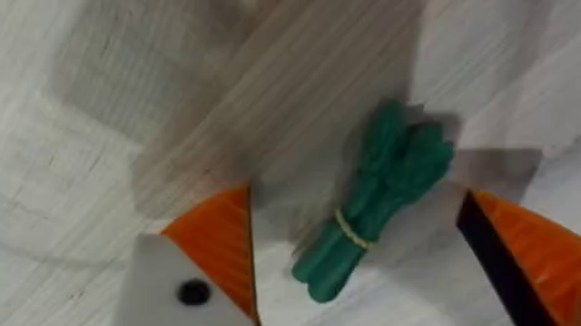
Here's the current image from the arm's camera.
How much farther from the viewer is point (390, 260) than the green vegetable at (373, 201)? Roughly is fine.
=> about 2 inches
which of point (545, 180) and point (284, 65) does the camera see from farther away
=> point (545, 180)
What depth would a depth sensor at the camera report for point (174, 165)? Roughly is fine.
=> about 7 inches
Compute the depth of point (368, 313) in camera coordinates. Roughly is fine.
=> about 10 inches
